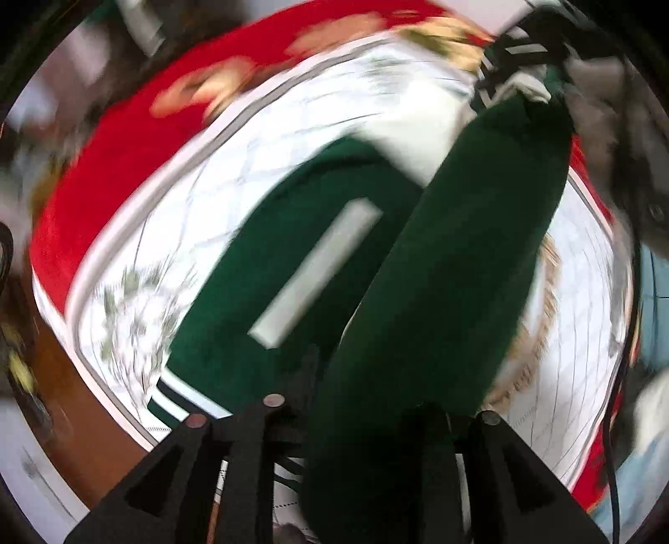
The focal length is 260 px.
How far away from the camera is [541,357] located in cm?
23.3

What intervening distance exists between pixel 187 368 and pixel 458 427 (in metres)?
0.202

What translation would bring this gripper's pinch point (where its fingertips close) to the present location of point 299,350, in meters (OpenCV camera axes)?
(-0.029, 0.020, 0.076)

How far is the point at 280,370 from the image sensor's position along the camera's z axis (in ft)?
0.651

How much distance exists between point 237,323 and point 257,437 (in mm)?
151

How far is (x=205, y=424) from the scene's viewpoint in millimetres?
65

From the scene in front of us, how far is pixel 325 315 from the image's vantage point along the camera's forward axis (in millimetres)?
216

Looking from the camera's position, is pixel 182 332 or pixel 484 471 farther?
pixel 182 332

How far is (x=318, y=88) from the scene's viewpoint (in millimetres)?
276

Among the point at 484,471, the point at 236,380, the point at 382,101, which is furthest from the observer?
the point at 382,101

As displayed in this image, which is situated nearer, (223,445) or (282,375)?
(223,445)

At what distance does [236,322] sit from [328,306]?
7.9cm

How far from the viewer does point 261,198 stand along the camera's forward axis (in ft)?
0.777

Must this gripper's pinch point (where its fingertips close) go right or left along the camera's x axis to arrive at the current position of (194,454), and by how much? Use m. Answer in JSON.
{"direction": "left", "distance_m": 0.039}

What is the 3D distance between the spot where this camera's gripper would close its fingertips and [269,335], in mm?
92

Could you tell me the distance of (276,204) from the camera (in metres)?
0.233

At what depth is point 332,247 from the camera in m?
0.232

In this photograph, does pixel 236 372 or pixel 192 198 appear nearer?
pixel 236 372

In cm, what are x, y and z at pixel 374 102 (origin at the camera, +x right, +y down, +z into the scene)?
(5.2, -23.9, 27.9)

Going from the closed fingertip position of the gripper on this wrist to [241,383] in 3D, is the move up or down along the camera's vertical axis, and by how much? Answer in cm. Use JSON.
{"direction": "down", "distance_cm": 4.7}

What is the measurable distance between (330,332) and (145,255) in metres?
0.205

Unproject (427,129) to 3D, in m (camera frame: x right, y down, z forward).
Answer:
(0.119, -0.198, 0.276)

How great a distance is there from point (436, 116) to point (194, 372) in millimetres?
413

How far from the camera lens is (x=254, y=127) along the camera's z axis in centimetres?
25.5

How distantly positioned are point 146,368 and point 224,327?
0.342 feet

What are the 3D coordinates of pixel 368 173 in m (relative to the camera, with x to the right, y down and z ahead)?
(0.035, -0.114, 0.252)

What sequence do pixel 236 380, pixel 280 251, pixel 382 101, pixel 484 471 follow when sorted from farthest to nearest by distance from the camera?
pixel 382 101 > pixel 280 251 > pixel 236 380 > pixel 484 471
